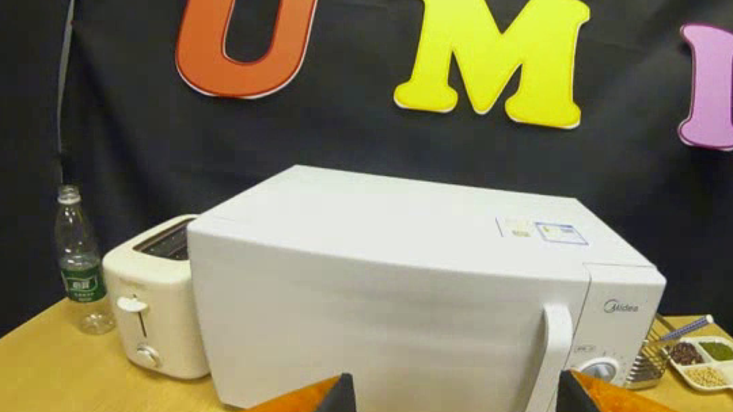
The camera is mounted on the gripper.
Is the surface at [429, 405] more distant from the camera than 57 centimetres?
No
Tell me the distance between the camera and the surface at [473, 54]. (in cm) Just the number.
68.9
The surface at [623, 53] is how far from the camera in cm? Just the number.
64.2
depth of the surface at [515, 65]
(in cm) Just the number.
68.3
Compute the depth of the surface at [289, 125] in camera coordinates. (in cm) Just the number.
75.5
